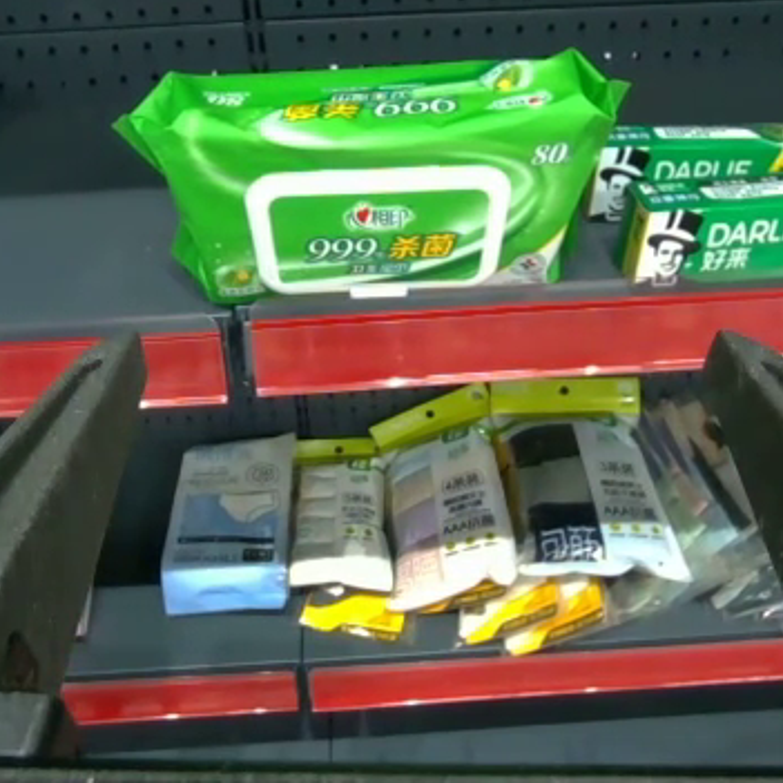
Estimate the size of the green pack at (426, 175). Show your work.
Physical span ≈ 18.6 cm
Edges: (172, 190), (595, 166)
Span in pixels = √((595 − 172)² + (190 − 166)²) = 424 px
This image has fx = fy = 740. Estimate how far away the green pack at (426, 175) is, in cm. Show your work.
Distance = focal length × physical span ÷ span in pixels = 740 × 18.6 ÷ 424 = 32.5 cm
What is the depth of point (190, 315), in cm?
38.5
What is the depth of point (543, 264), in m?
0.361
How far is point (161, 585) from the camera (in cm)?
73.6
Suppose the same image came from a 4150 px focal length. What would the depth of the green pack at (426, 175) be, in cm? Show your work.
Distance = focal length × physical span ÷ span in pixels = 4150 × 18.6 ÷ 424 = 182.1 cm
